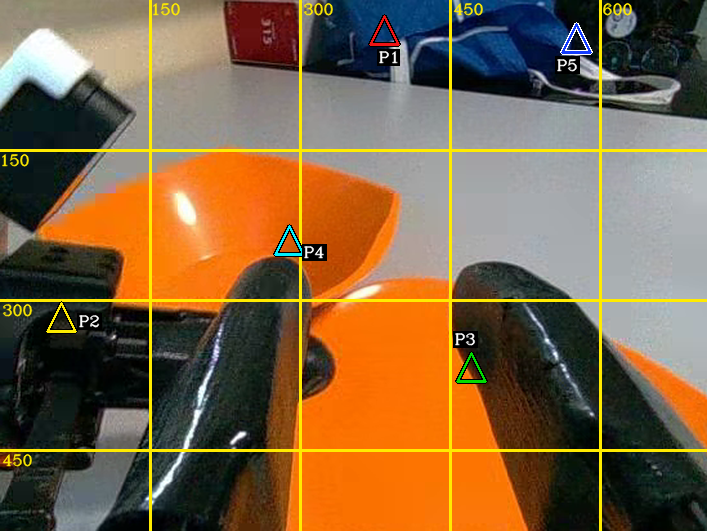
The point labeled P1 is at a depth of 73.8 centimeters.
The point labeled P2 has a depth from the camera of 13.4 centimeters.
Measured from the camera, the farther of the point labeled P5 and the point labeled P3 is the point labeled P5.
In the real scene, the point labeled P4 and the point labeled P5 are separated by 79.3 centimeters, point to point.
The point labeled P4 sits 34.0 centimeters from the camera.
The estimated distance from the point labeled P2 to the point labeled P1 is 70.9 centimeters.
